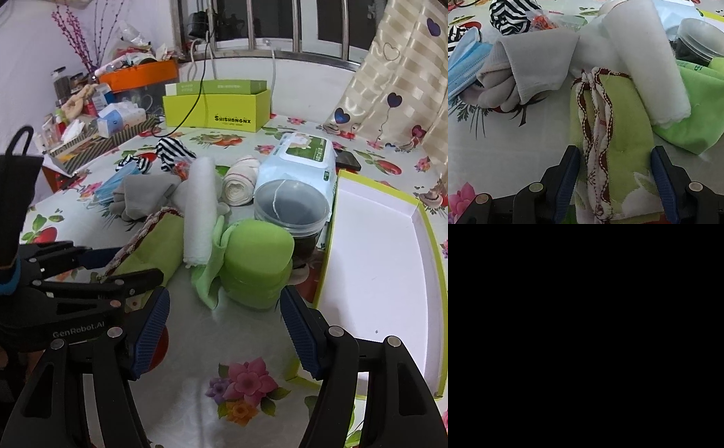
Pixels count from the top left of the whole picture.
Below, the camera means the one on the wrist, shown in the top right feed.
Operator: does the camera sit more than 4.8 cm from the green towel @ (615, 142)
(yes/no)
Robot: yes
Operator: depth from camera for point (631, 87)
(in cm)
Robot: 13.7 cm.
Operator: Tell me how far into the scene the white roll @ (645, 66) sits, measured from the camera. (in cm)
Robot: It's about 12.7 cm away.
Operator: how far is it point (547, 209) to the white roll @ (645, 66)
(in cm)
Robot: roughly 11.0 cm
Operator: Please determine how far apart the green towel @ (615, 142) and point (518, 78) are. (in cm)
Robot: It comes to 7.9 cm.
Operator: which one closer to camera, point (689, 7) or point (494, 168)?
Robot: Point (494, 168) is nearer the lens.
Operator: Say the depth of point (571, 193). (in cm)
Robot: Its depth is about 9.4 cm.
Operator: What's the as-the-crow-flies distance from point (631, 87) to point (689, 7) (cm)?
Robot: About 16.0 cm, straight-line.
